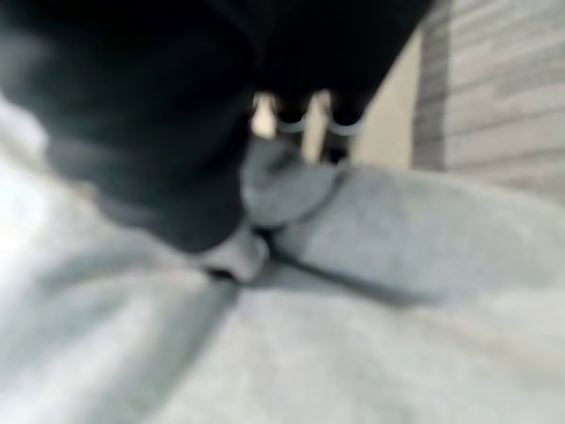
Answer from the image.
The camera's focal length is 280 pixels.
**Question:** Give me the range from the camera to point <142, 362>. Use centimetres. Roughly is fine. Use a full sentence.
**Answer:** The camera's distance to point <142, 362> comes out to 10 cm.

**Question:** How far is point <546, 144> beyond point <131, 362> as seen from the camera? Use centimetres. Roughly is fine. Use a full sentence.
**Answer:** Point <546, 144> is more remote from the camera than point <131, 362> by 31 cm.

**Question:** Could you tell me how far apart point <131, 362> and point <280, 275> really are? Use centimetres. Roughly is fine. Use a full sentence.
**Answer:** The real-world distance between point <131, 362> and point <280, 275> is approximately 6 cm.

